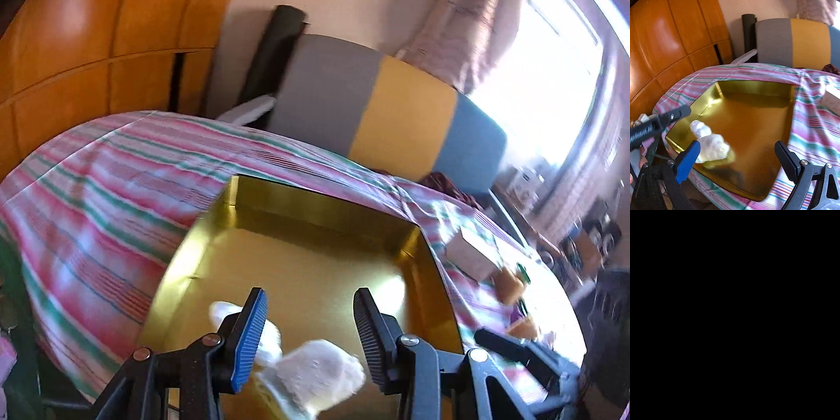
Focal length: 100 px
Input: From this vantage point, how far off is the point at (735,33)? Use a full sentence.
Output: The point at (735,33) appears at a camera distance of 114.5 cm.
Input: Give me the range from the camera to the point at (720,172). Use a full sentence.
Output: The z-distance from the camera to the point at (720,172) is 16.6 cm.
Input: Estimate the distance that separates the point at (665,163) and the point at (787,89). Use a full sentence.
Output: The straight-line distance between the point at (665,163) and the point at (787,89) is 29.9 cm.
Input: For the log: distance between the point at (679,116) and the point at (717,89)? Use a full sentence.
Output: The real-world distance between the point at (679,116) and the point at (717,89) is approximately 26.0 cm.
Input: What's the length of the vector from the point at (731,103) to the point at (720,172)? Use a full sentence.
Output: Measured point to point, the point at (731,103) and the point at (720,172) are 20.8 cm apart.
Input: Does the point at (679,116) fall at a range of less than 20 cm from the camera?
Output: yes
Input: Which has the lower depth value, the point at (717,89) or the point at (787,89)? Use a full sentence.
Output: In this photo, of the point at (717,89) and the point at (787,89), the one closer to the camera is the point at (787,89).
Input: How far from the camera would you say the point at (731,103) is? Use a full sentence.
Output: Looking through the camera, the point at (731,103) is about 31.9 cm away.
